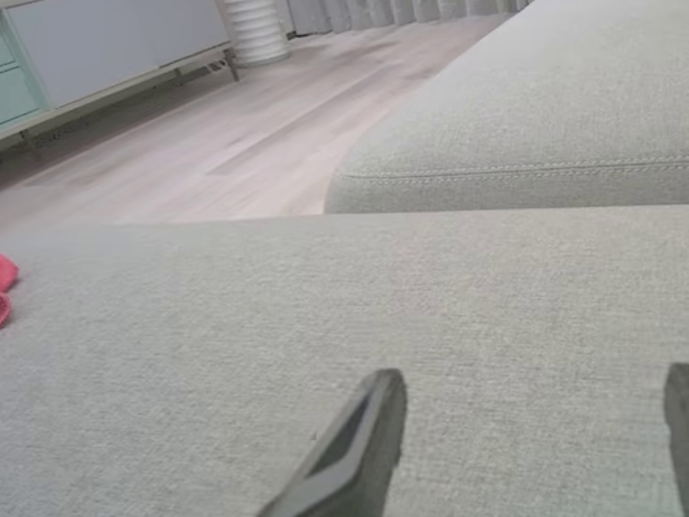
Q: the camera and the surface at (645, 509) more than 270 millimetres apart?
A) Yes B) No
A: B
Q: the camera and the surface at (244, 51) more than 5600 millimetres apart?
A) No B) Yes
A: A
Q: the camera and the surface at (13, 503) more than 100 millimetres apart?
A) Yes B) No
A: A
Q: the camera and the surface at (7, 327) more than 500 millimetres apart?
A) Yes B) No
A: B
Q: the camera and the surface at (354, 466) more than 130 millimetres apart?
A) No B) Yes
A: A
Q: the camera and the surface at (0, 61) more than 1000 millimetres apart?
A) Yes B) No
A: A
Q: Using depth, how far is the surface at (490, 9) from the surface at (645, 509)?
A) 7284 millimetres B) 3801 millimetres C) 1035 millimetres D) 1983 millimetres
A: B
Q: Quick one: depth of the surface at (490, 9)?
A) 1657 millimetres B) 3589 millimetres
A: B
